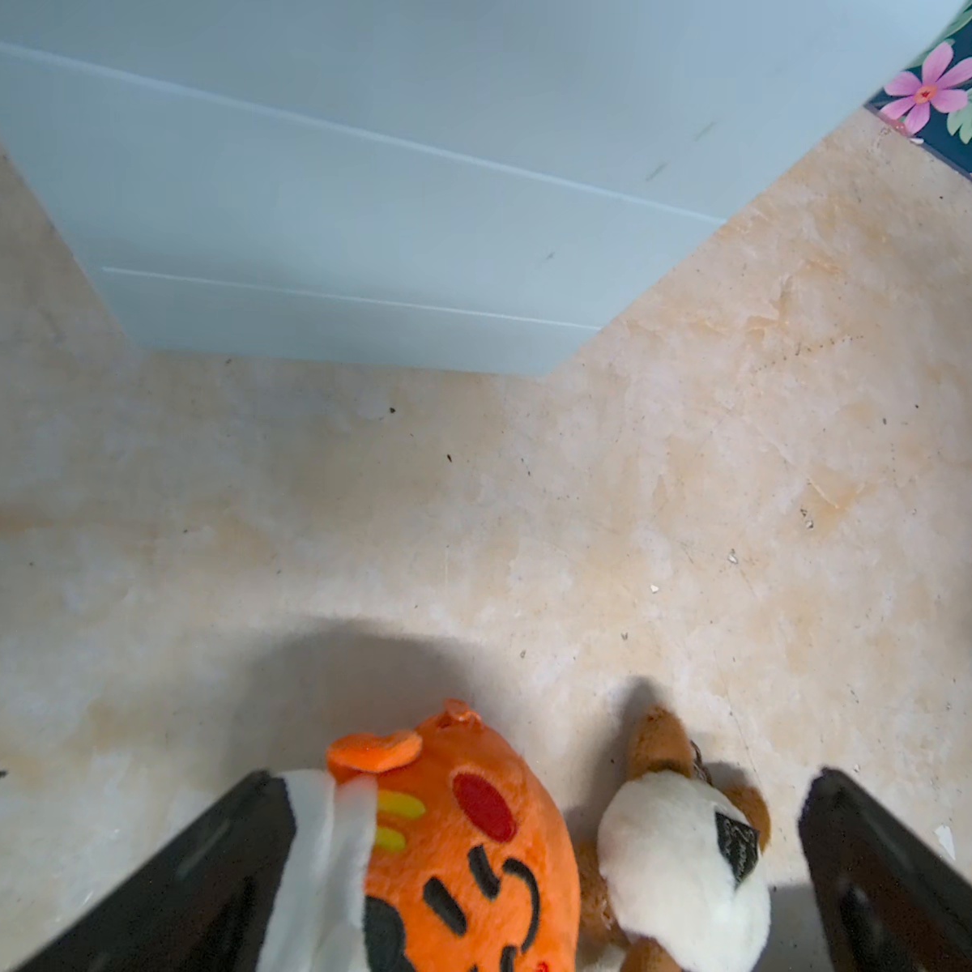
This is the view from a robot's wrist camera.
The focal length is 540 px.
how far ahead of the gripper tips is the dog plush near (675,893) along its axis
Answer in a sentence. The approach-axis offset between the TCP and the dog plush near (675,893) is 3.7 centimeters.
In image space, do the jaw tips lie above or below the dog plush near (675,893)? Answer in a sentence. The jaw tips appear above the dog plush near (675,893) in the 2D image.
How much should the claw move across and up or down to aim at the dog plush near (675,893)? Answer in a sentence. The end effector points straight at the dog plush near (675,893) after shifting 3.8 centimeters right and 9.7 centimeters down.
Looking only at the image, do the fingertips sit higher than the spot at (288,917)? Yes.
